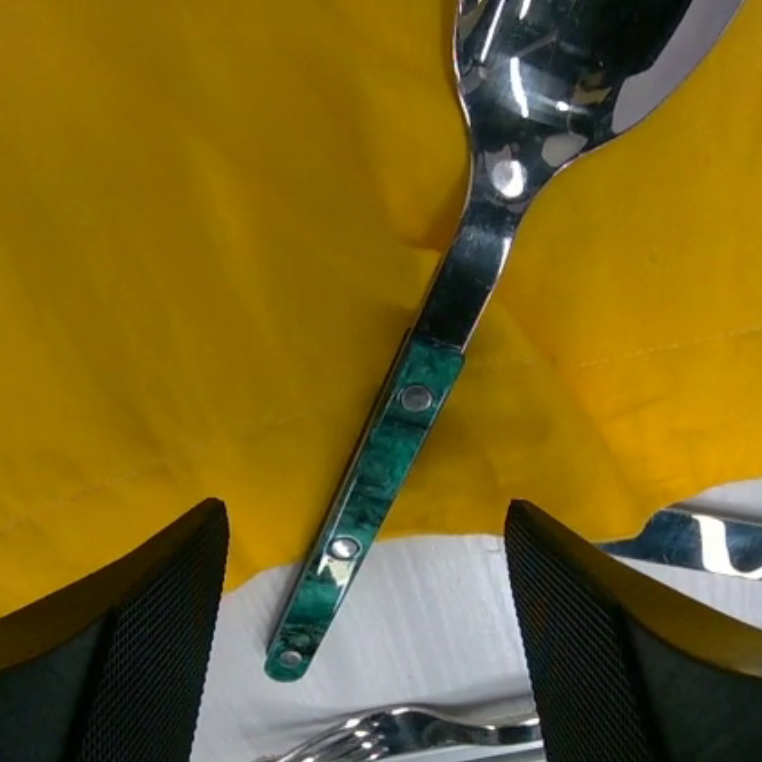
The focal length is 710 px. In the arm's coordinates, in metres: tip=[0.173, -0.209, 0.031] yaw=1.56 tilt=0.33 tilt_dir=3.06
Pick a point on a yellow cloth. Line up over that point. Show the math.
Yellow cloth: at (122, 239)
Going straight down, the gripper lands at: (363, 483)
Gap right in the picture ~ -0.046 m
Gap up in the picture ~ 0.055 m
Picture right, in the arm's axes = (cos(yaw), sin(yaw)) = (cos(1.56), sin(1.56)) = (0.011, 1.000)
Picture up, in the arm's axes = (-sin(yaw), cos(yaw)) = (-1.000, 0.011)
Move = gap right * picture right + gap up * picture up = -0.046 * (0.011, 1.000) + 0.055 * (-1.000, 0.011) = (-0.056, -0.045) m
Target = tip + move = (0.173, -0.209) + (-0.056, -0.045) = (0.117, -0.254) m
Distance to move = sqrt((-0.056)**2 + (-0.045)**2) = 0.072 m
Lined up before the move (within 0.02 m)? 0.072 >= 0.02, so no
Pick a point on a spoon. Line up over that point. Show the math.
Spoon: at (556, 71)
Going straight down, the gripper lands at: (363, 483)
Gap right in the picture ~ 0.031 m
Gap up in the picture ~ 0.083 m
Picture right, in the arm's axes = (cos(yaw), sin(yaw)) = (cos(1.56), sin(1.56)) = (0.011, 1.000)
Picture up, in the arm's axes = (-sin(yaw), cos(yaw)) = (-1.000, 0.011)
Move = gap right * picture right + gap up * picture up = 0.031 * (0.011, 1.000) + 0.083 * (-1.000, 0.011) = (-0.083, 0.032) m
Target = tip + move = (0.173, -0.209) + (-0.083, 0.032) = (0.090, -0.177) m
Distance to move = sqrt((-0.083)**2 + 0.032**2) = 0.089 m
Lined up before the move (within 0.02 m)? 0.089 >= 0.02, so no
